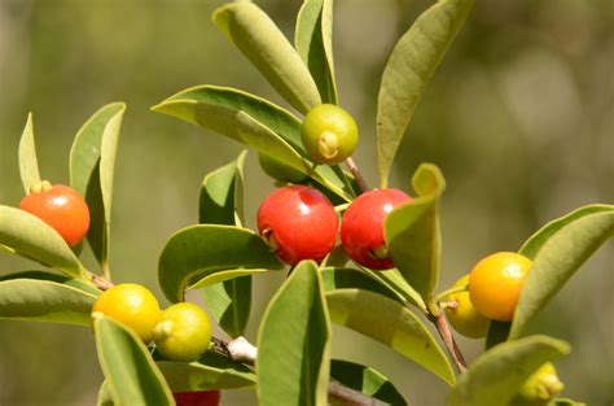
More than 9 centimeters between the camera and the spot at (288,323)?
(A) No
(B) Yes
(B) Yes
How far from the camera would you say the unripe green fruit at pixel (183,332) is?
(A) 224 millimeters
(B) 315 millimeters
(A) 224 millimeters
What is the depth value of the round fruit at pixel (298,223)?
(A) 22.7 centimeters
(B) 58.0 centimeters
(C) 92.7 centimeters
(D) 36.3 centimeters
(A) 22.7 centimeters
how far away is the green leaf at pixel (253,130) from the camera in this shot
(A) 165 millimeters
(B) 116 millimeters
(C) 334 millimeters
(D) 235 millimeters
(D) 235 millimeters
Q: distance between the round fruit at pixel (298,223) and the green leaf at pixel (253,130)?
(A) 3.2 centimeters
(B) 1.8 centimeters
(B) 1.8 centimeters
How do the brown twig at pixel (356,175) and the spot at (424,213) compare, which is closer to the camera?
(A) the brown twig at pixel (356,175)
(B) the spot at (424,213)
(B) the spot at (424,213)
